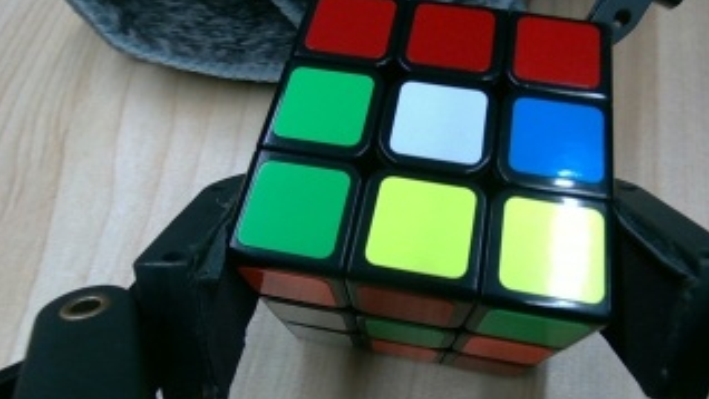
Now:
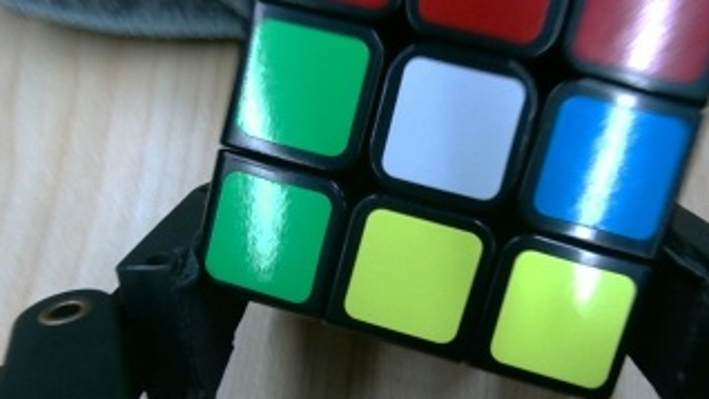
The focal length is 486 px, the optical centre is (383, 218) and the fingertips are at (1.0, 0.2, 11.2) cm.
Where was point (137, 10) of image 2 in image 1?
[243, 57]
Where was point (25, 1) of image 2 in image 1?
[147, 48]
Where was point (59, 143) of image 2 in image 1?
[152, 176]
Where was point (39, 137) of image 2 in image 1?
[135, 169]
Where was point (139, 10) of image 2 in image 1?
[244, 57]
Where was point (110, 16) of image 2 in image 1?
[219, 62]
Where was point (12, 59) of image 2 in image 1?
[120, 99]
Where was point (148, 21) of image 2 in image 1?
[253, 66]
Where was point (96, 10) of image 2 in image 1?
[207, 56]
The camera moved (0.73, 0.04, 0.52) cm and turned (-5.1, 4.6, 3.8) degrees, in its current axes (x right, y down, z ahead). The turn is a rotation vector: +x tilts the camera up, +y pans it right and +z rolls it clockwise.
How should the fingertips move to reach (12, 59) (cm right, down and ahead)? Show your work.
Match in image 1: (120, 99)
Lens distortion: small
With the camera's turn undone = (120, 99) rotated by (5.1, -4.6, -3.8) degrees = (50, 65)
Parallax in x = 50 - 12 = 38 px
Pixels from centre = 50 - 383 = -333 px
Depth = (focal length * move right - pixels from centre * move ahead) / parallax = (486 * 0.73 - (-333) * 0.52) / 38 = (354.78 - (-173.16)) / 38 = 527.94 / 38 = 13.9 cm
Right of the camera: about -10.8 cm
Down from the camera: about -4.6 cm
From the fingertips = (right, down, depth) - fingertips = (-10.8, -4.6, 13.9) - (1.0, 0.2, 11.2) = (-11.8, -4.8, 2.7) cm
Between the fingers? no
